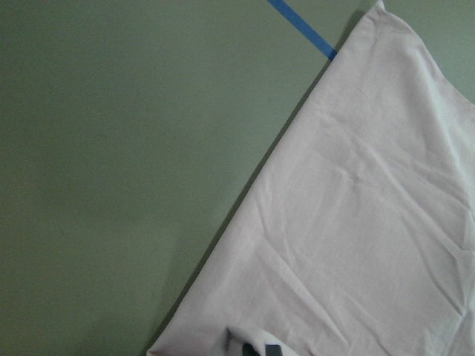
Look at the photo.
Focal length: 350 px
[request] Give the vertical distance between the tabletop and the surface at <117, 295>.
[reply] 0.0 centimeters.
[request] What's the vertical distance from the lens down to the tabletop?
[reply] 23.8 centimeters.
